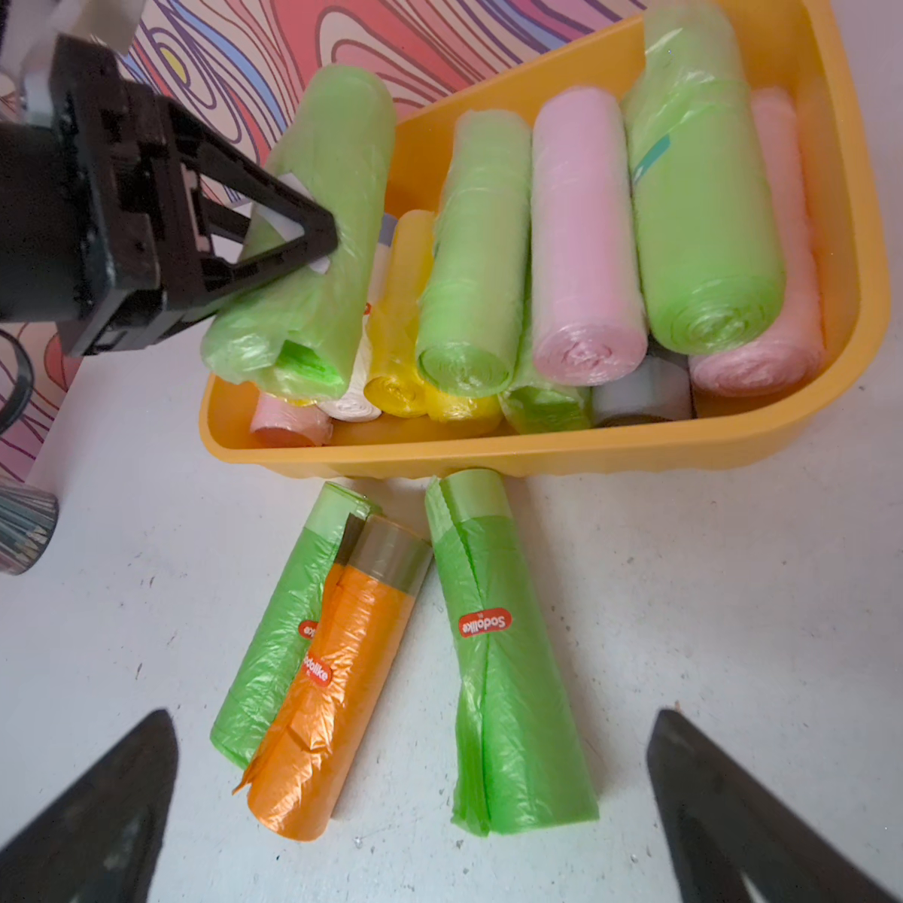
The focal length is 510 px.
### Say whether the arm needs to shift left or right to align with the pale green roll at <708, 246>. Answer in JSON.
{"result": "right"}

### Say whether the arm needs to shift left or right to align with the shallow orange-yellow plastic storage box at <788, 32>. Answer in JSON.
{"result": "right"}

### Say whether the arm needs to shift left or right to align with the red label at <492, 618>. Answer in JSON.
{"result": "right"}

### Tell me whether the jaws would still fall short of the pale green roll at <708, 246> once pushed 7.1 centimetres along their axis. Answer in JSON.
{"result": true}

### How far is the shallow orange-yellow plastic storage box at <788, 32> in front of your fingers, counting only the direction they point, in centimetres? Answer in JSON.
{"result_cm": 24.5}

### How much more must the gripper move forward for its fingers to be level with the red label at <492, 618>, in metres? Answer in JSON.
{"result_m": 0.110}

